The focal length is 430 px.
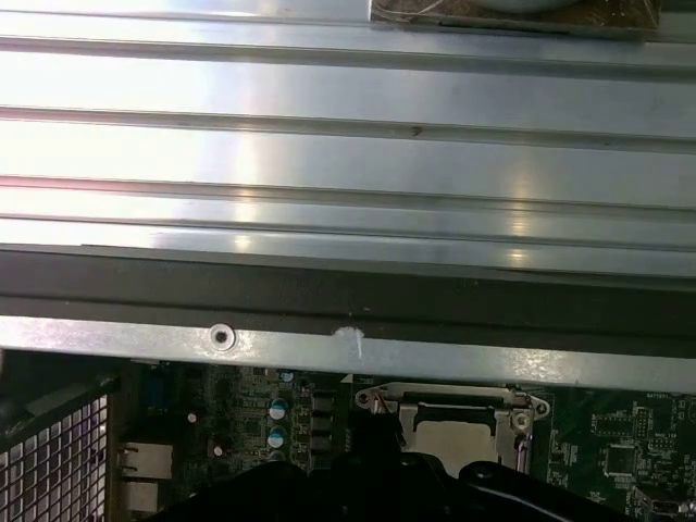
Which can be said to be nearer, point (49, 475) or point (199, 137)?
point (49, 475)

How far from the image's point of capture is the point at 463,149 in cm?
25.2

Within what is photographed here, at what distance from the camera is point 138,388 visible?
0.721 ft

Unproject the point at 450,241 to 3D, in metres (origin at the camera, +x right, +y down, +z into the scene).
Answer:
(0.061, -0.015, 0.256)

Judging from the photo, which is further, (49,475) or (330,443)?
(330,443)

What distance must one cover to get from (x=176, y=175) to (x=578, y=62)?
24.2 cm

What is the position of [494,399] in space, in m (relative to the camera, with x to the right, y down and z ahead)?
(0.079, 0.071, 0.230)

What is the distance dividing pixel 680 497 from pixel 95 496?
292 millimetres

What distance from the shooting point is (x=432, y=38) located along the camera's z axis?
24.8 centimetres

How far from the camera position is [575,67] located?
24.8cm

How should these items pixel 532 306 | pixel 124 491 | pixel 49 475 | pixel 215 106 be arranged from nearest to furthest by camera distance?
1. pixel 532 306
2. pixel 49 475
3. pixel 124 491
4. pixel 215 106

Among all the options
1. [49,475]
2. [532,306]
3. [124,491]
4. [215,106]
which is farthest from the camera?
[215,106]

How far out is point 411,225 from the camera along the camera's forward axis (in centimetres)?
25.6

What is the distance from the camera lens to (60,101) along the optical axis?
24.0cm

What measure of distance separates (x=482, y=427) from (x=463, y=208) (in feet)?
0.40

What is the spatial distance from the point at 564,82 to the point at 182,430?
288 mm

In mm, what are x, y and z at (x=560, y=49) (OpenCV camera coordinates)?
(124, -126, 247)

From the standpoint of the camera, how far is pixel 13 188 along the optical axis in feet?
0.80

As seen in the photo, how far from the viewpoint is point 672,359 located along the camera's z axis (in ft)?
0.25

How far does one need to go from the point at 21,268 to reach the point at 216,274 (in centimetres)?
3.6

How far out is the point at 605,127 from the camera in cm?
24.9

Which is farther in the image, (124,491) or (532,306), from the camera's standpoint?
(124,491)

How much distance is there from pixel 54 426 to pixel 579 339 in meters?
0.18
